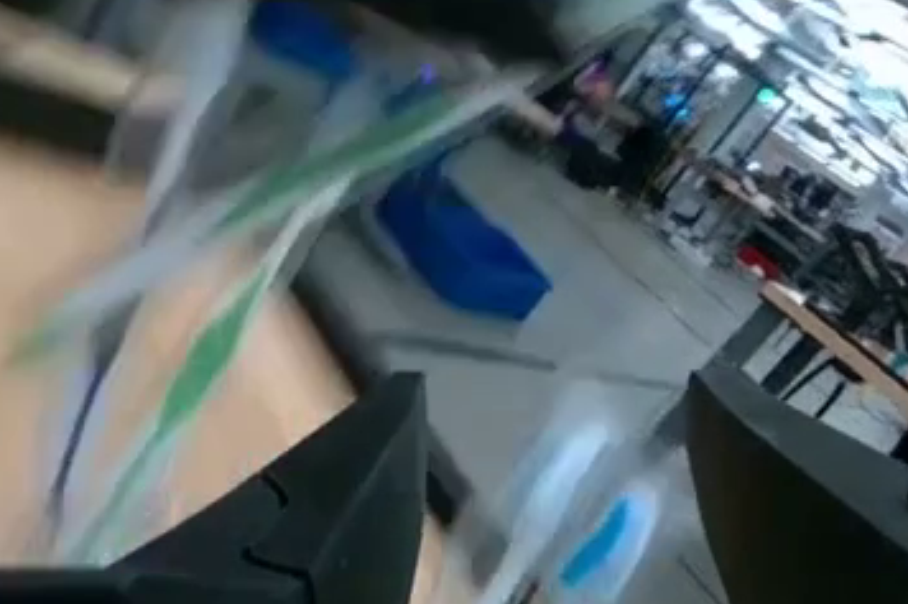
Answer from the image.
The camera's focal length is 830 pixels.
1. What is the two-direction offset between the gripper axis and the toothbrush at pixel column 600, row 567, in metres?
right: 0.018, down: 0.074
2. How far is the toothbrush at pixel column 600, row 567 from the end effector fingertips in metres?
0.094
